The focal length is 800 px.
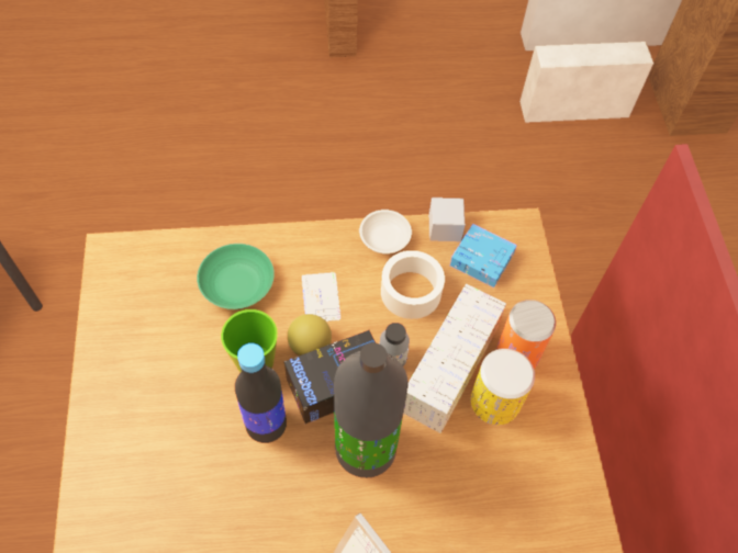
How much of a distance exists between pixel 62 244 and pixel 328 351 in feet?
4.33

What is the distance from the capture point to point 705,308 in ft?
3.96

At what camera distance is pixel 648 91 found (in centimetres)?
255.6

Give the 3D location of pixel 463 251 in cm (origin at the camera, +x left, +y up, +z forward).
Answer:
(-15.3, 4.0, 128.7)

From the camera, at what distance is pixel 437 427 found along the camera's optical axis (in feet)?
3.76

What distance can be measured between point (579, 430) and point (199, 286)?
24.02 inches

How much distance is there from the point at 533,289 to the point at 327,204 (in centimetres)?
109.5

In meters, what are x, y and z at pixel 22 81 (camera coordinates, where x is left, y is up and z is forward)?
(1.075, 0.605, 2.493)

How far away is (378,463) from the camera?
3.523ft

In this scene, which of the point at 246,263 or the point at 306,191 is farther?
the point at 306,191

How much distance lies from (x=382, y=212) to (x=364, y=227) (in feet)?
0.14

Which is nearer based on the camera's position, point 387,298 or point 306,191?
point 387,298

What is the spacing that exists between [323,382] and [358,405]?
215mm

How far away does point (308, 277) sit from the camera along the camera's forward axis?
128.6cm

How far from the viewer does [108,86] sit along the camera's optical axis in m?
2.50

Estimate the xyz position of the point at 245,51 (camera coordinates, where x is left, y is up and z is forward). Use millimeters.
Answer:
(399, 730, 2592)

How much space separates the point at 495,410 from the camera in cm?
111.9

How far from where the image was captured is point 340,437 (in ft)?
3.37

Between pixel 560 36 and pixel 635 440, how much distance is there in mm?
1537

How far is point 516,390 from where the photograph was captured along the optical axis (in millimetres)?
1078
